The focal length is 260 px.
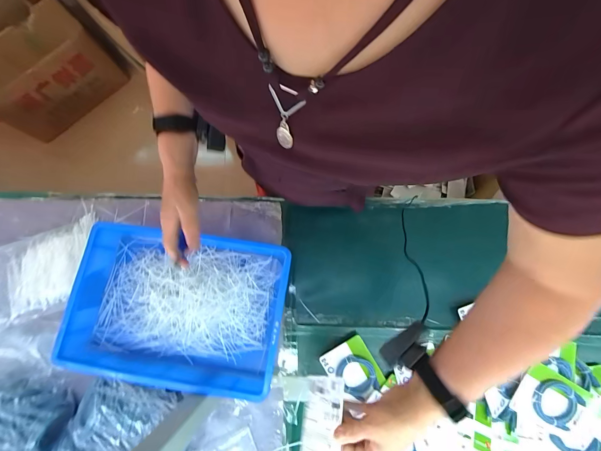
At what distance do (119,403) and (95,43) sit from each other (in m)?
1.682

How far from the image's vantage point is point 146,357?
555mm

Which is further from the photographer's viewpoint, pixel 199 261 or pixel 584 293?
pixel 199 261

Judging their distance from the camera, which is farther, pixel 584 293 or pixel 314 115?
pixel 584 293

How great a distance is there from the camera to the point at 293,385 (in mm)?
571

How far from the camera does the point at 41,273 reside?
59.6 centimetres

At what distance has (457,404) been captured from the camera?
291 mm

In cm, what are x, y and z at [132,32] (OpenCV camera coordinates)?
(-13.3, -15.3, 20.9)

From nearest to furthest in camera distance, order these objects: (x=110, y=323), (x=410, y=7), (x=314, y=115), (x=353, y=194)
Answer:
(x=410, y=7)
(x=314, y=115)
(x=353, y=194)
(x=110, y=323)

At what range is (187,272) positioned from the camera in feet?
1.875

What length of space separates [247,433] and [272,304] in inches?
10.36

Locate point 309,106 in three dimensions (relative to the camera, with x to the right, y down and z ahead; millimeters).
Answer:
(7, -96, 215)

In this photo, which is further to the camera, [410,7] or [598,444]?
[598,444]

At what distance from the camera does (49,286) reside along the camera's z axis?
590 mm

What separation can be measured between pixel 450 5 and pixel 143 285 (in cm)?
66.9

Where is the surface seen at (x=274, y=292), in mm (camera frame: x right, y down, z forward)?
(-57, 149, 591)

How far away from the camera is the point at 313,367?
57.0 cm

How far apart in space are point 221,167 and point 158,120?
1058 mm

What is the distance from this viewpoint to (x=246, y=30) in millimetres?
183

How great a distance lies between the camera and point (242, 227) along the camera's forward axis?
2.077ft

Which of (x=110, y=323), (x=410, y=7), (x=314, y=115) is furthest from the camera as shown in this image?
(x=110, y=323)

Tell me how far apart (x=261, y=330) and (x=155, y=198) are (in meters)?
0.408

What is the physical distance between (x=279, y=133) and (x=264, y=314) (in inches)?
16.98
